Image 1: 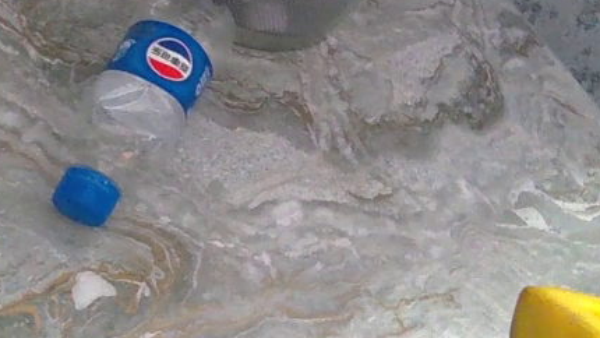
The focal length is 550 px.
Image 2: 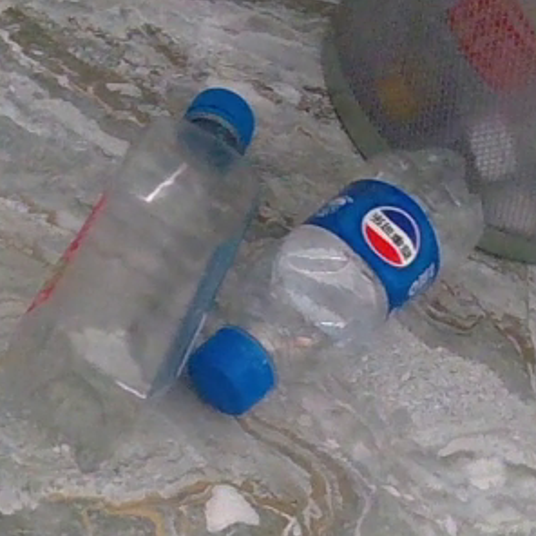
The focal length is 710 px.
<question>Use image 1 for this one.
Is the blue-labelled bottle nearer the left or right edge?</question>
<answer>Left</answer>
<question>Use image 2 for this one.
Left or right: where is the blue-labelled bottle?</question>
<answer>Right</answer>
